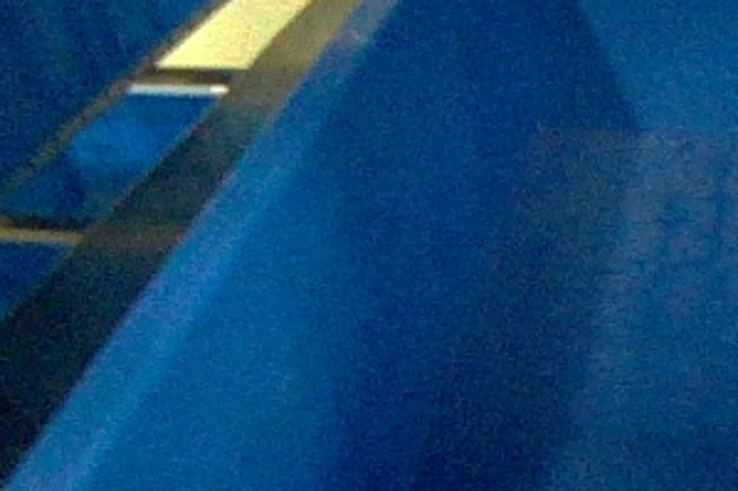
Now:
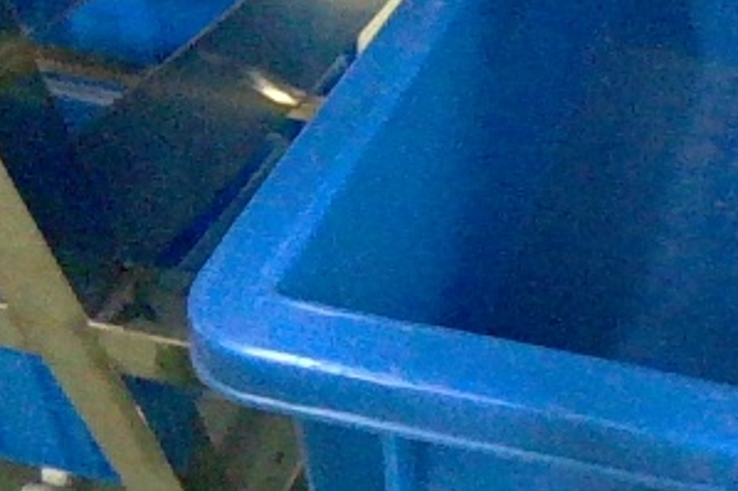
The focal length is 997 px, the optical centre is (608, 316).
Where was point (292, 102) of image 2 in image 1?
hidden
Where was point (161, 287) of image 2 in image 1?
hidden
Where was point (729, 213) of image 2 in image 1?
[673, 301]
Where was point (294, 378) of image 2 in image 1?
out of view
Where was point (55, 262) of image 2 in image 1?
out of view
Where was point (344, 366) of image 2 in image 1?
out of view
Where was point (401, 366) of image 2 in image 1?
out of view
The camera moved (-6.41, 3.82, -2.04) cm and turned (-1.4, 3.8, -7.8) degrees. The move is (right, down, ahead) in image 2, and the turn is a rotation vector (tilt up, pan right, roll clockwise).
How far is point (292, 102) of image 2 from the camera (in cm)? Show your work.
Match in image 1: hidden, so can't triangulate
Depth by eye ~ 63.0 cm
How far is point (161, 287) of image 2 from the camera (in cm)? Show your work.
Match in image 1: hidden, so can't triangulate
Depth by eye ~ 44.1 cm
